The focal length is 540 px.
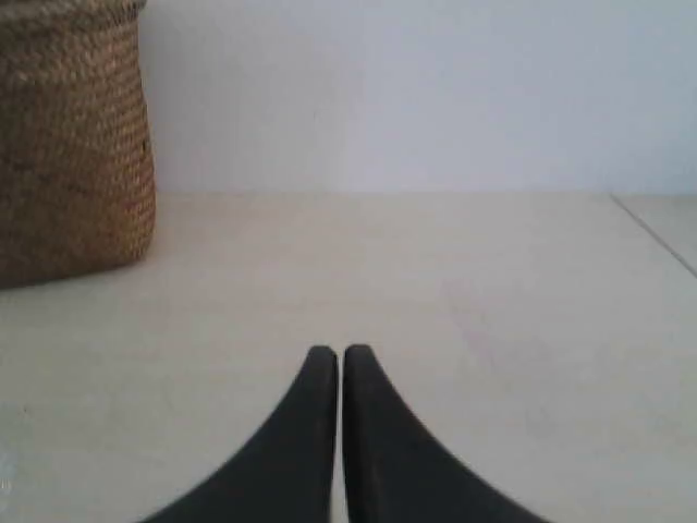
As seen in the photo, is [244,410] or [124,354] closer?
[244,410]

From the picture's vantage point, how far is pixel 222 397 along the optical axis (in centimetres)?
37.9

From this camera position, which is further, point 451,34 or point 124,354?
point 451,34

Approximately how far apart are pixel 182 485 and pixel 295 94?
1.434ft

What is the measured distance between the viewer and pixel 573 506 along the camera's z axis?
0.31m

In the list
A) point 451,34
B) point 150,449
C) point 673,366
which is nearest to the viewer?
point 150,449

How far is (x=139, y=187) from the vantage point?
521mm

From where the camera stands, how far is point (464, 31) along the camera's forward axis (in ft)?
1.93

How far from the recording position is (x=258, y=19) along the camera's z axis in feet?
1.89

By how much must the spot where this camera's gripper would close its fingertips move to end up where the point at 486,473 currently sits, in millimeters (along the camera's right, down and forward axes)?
(85, 109, 206)

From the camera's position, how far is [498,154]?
2.187 feet

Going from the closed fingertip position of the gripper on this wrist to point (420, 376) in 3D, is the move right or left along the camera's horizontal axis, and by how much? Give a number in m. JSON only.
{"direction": "right", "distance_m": 0.055}

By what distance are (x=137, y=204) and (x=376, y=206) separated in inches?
10.85

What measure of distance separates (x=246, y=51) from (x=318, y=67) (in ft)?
0.26

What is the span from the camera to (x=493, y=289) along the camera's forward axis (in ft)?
1.64

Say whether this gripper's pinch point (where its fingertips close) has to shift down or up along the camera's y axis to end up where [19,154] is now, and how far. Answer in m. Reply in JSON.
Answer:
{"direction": "up", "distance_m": 0.100}

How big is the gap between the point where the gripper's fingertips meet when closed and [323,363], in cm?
1.8

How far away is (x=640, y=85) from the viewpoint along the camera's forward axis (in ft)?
2.04

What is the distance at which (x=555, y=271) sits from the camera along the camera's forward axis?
1.733ft

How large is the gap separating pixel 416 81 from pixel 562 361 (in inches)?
13.84

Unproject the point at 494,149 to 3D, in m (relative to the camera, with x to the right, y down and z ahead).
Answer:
(0.182, -0.110, 0.663)

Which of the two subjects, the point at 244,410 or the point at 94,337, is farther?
the point at 94,337

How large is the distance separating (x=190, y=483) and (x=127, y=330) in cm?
16.7

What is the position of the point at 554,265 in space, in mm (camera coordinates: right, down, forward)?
(208, 26, 541)

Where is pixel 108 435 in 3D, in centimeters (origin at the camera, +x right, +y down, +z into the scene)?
(-15.4, 12.7, 35.0)

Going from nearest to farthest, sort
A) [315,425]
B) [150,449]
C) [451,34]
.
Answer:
[315,425] → [150,449] → [451,34]

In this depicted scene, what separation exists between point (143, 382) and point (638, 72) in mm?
604
